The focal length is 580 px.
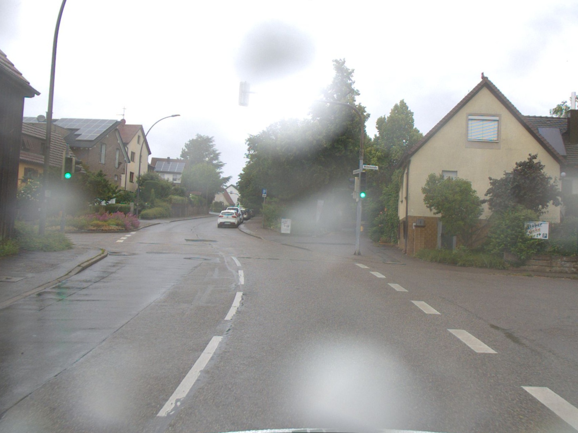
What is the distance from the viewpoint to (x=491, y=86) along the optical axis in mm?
26393

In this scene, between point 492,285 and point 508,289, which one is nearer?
point 508,289

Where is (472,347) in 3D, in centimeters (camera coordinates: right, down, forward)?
(227, 154, 713)

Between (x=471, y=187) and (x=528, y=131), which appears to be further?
(x=528, y=131)

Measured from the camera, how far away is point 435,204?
24.1 meters

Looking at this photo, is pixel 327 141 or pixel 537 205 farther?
pixel 327 141

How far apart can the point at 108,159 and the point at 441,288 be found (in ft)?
199

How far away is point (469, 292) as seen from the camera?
1305 centimetres

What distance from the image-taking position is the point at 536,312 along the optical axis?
33.7ft

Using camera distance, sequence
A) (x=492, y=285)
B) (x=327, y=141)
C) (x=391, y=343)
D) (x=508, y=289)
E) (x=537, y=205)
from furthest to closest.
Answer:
(x=327, y=141) → (x=537, y=205) → (x=492, y=285) → (x=508, y=289) → (x=391, y=343)

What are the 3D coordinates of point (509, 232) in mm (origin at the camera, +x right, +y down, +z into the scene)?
(8172, 569, 21369)

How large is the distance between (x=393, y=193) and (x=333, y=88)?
14222 millimetres

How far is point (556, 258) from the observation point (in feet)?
68.7

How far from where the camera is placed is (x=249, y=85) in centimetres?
2440

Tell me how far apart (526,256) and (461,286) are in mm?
7979

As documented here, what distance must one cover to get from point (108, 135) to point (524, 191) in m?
55.6

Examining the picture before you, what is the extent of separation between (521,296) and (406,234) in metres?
14.4

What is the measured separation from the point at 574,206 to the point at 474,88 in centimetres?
743

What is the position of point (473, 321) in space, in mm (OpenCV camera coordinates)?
(2953, 1597, 9244)

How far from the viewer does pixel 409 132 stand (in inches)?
2396

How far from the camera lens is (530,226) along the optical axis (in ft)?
69.8

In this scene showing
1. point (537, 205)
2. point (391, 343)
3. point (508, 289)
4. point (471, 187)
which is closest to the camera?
point (391, 343)

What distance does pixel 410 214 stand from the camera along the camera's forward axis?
26.6 m
